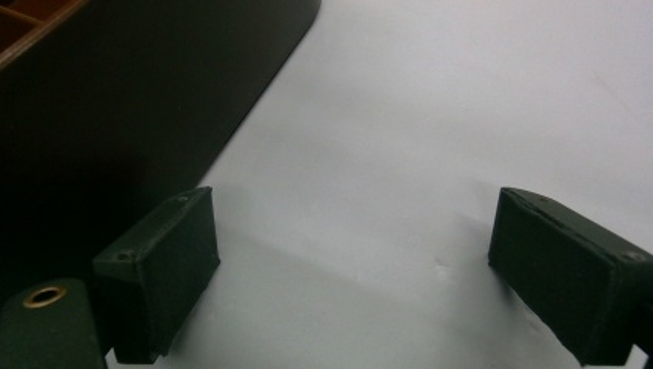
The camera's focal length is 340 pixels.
How much extra distance from the camera does point (290,45) have compared with point (501,165), in mm?
Approx. 33 mm.
Is point (62,125) further back in the scene than point (345,163)? True or false?
False.
Where along the depth axis is point (262,96), counting from the camera, in mm?
Approx. 174 mm.
How far is point (62,125) located from point (120,23), in mm?
Approx. 31 mm.
Depth estimate for point (120,23), please. Answer in mm.
Approx. 90 mm.
